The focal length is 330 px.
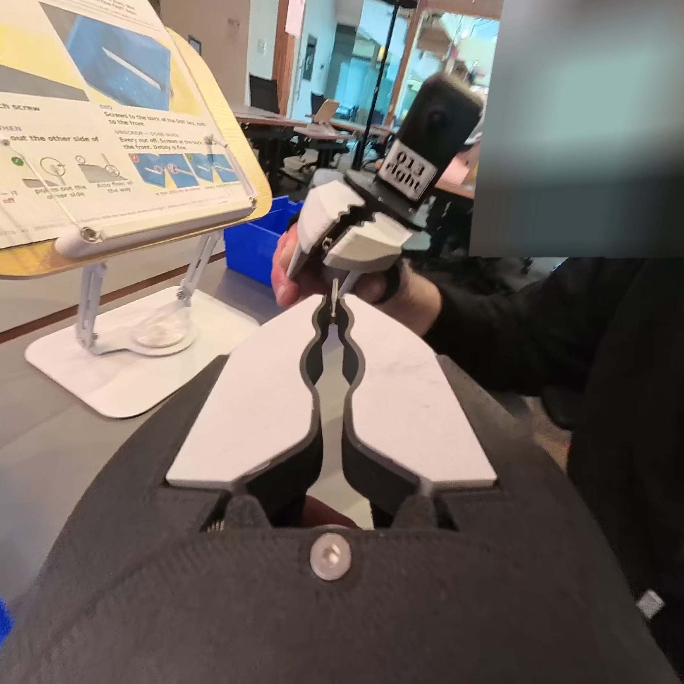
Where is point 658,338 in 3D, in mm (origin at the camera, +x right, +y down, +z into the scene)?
(244, -3, 265)

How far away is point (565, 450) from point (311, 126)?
3.691 m

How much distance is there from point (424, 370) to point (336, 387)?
0.343m

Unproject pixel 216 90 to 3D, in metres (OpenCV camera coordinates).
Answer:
(-0.160, -0.321, 0.403)

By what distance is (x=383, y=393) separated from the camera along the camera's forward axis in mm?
83

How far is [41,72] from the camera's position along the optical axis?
24.6 centimetres

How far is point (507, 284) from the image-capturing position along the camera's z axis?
274.9 centimetres

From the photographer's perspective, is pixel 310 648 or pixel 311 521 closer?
pixel 310 648

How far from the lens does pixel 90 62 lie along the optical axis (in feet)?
0.918

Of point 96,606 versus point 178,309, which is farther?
point 178,309

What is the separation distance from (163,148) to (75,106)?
7.3cm

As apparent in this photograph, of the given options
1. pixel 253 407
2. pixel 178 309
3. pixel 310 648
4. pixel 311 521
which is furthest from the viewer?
pixel 178 309

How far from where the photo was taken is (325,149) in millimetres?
3754

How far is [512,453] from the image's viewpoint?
71mm

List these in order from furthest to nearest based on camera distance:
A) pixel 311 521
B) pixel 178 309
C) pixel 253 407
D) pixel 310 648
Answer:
pixel 178 309 → pixel 311 521 → pixel 253 407 → pixel 310 648

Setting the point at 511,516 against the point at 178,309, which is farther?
the point at 178,309

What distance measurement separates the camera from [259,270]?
574mm

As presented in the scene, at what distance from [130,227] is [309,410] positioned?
263mm

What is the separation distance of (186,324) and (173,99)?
260mm

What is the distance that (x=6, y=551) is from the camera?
0.750 ft

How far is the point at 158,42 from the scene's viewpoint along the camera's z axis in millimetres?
346

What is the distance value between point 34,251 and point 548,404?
0.520 m

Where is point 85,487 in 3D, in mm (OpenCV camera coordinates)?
(-208, 117, 270)
